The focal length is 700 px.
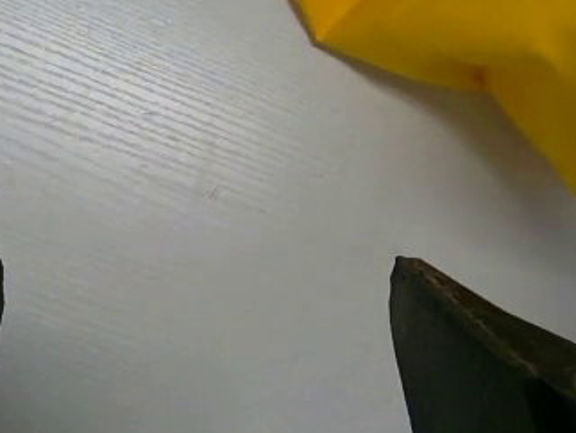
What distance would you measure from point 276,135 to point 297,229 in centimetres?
4.9

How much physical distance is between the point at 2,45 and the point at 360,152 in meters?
0.184

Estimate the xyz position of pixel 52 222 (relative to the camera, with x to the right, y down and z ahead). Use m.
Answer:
(-0.107, 0.003, 0.310)

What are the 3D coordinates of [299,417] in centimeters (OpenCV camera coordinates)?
(0.5, 10.1, 36.0)

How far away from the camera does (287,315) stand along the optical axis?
0.356m

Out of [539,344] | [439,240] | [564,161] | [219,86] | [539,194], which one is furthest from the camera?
[539,194]

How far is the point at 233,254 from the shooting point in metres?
0.345

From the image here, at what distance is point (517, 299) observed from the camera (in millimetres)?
412

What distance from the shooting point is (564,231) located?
1.396ft

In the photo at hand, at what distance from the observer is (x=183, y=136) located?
1.095 ft

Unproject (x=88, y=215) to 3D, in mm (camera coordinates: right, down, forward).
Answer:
(-92, 0, 316)

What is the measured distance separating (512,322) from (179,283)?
24.2 cm

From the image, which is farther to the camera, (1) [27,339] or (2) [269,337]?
(2) [269,337]

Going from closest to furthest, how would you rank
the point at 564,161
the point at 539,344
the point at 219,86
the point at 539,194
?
1. the point at 539,344
2. the point at 219,86
3. the point at 564,161
4. the point at 539,194

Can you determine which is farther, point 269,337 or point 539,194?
point 539,194

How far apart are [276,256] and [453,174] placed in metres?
0.113

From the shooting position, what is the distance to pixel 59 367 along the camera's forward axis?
1.025 ft

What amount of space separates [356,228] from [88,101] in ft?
0.495

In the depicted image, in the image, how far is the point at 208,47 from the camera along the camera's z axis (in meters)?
0.338

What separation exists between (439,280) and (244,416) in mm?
241

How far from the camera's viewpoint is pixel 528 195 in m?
0.415

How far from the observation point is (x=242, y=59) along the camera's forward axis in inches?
13.57

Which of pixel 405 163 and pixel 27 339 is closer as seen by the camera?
pixel 27 339
